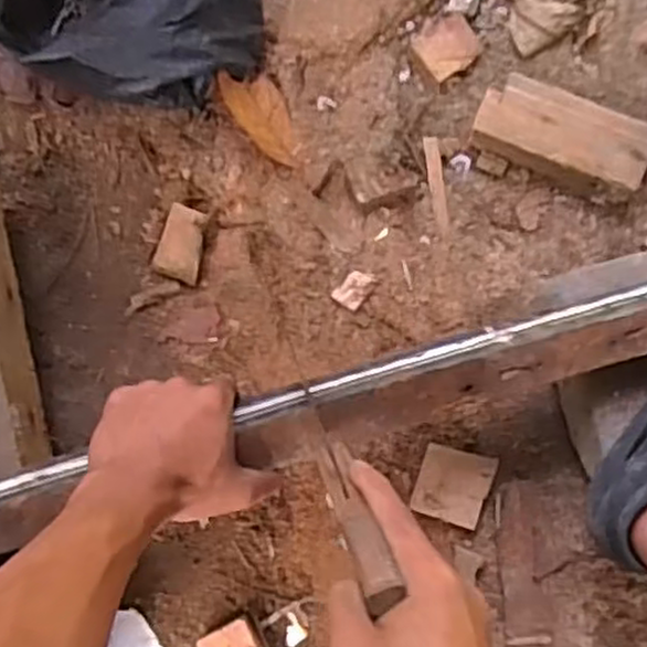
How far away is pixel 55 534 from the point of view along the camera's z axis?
15.76 inches

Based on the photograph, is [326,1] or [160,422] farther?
[326,1]

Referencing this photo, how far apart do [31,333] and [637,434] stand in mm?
471

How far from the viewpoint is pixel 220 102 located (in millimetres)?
707

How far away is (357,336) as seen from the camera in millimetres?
677

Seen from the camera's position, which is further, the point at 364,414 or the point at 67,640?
the point at 364,414

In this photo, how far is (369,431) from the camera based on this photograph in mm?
546

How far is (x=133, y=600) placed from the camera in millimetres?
661

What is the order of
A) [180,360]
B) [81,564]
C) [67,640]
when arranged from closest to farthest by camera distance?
[67,640] < [81,564] < [180,360]

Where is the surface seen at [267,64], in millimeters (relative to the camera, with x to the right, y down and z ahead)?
(-47, -215, 715)

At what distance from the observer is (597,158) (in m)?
0.671

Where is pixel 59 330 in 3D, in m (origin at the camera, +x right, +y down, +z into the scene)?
(-0.216, 0.008, 0.673)

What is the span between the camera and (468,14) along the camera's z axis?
28.87 inches

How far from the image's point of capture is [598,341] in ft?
1.837

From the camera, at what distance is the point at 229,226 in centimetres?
70.4

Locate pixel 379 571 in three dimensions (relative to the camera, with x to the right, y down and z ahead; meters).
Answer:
(0.027, 0.120, 0.381)

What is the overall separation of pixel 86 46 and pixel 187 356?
0.245 m

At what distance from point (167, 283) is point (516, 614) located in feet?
1.300

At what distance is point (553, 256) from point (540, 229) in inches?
1.03

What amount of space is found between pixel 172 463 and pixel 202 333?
0.195 metres

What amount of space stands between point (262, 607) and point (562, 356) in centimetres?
31.6

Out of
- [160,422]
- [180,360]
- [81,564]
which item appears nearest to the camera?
[81,564]

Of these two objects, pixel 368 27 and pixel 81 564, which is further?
pixel 368 27
